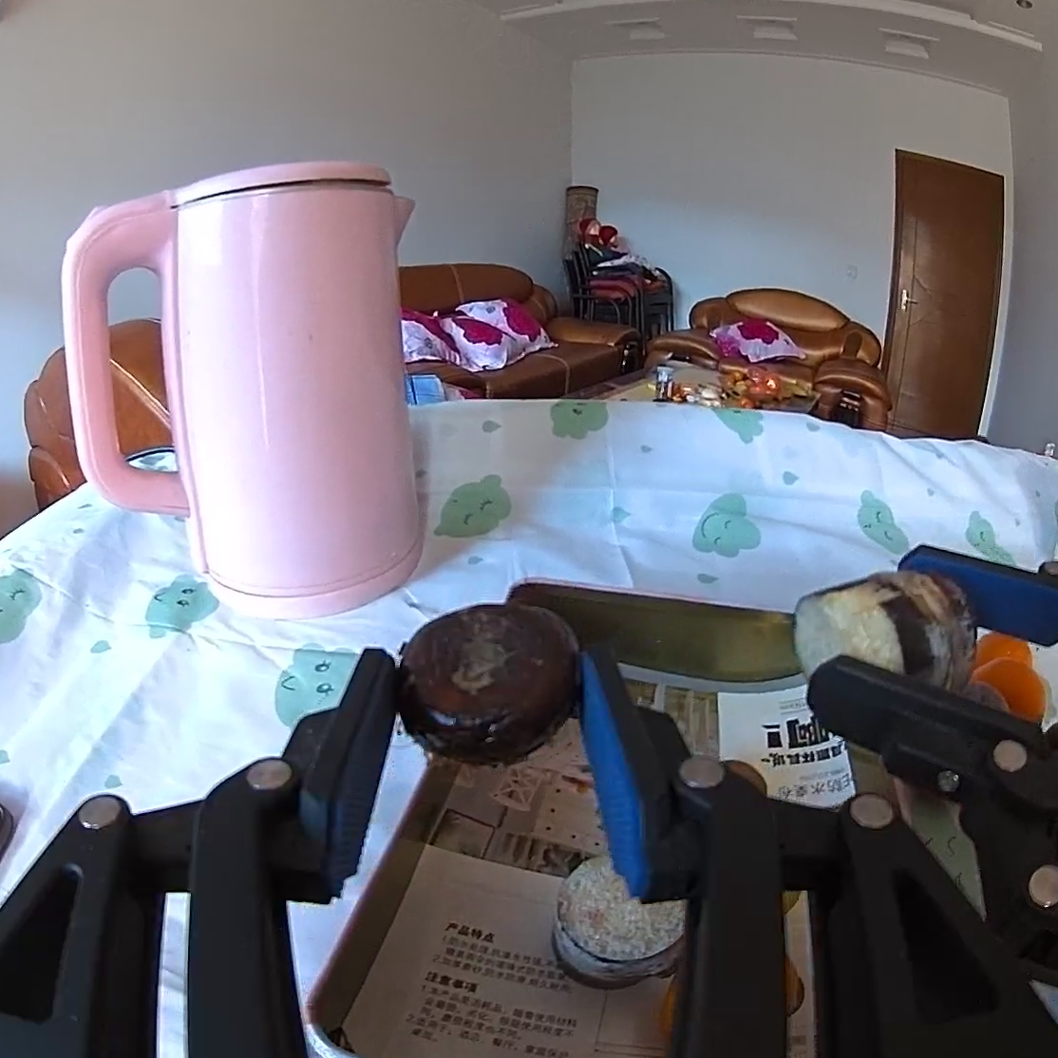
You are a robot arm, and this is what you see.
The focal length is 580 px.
| the pink kettle observed depth (centimetres) | 26.1 |
| the dark round fruit width estimate (centimetres) | 3.4 |
| the dark round fruit @ (489,691) to the striped cut chunk @ (888,628) dist (centimetres) | 8.4 |
